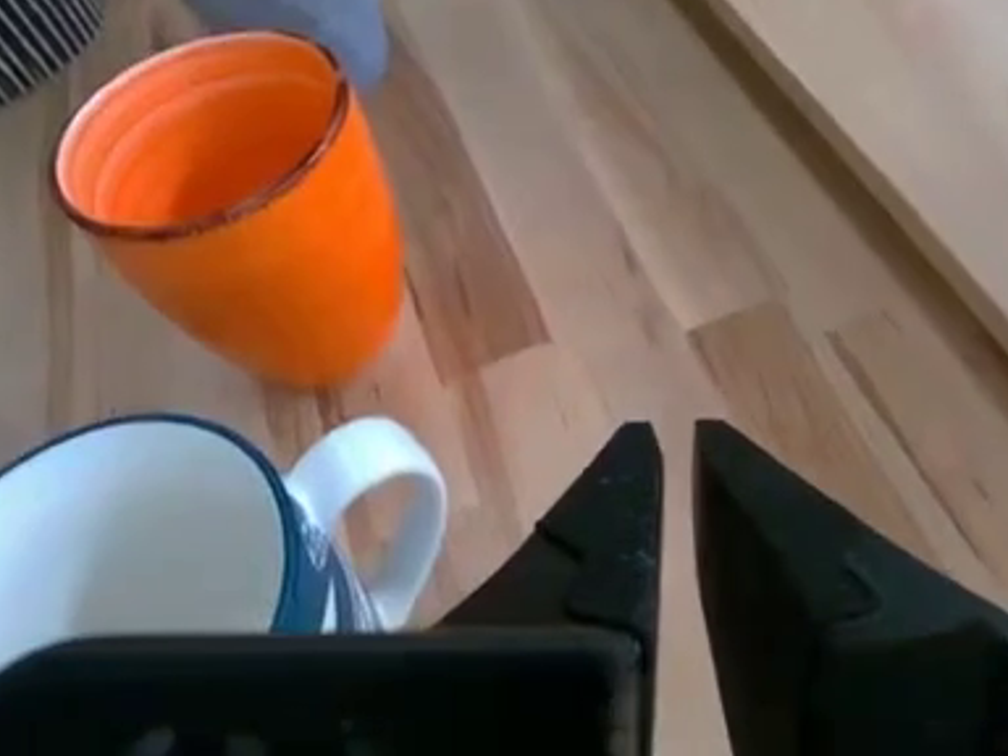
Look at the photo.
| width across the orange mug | 8.2 centimeters |
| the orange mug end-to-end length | 11.8 centimeters |
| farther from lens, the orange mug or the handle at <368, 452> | the orange mug |
